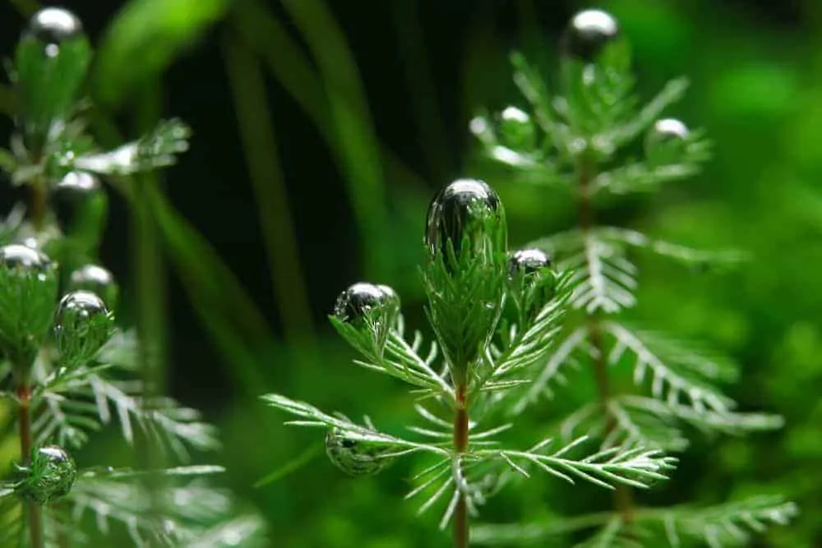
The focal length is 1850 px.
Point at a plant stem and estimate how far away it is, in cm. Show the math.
Position in the image: (598, 342)
Edges: (580, 164), (625, 522)
Size in pixels = √((625 − 580)² + (522 − 164)²) = 361 px
Actual size ≈ 4.5 cm
Distance from the camera = focal length × actual size ÷ size in pixels = 1850 × 4.5 ÷ 361 = 23.1 cm
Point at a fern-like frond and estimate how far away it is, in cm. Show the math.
Position in the image: (588, 466)
Edges: (473, 454), (672, 467)
Size in pixels = √((672 − 473)² + (467 − 454)²) = 199 px
Actual size ≈ 1.8 cm
Distance from the camera = focal length × actual size ÷ size in pixels = 1850 × 1.8 ÷ 199 = 16.7 cm
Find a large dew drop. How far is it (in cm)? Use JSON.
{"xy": [81, 325], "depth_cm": 17.8}
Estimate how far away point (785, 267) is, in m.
0.34
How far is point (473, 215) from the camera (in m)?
0.17
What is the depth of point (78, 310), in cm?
17.8
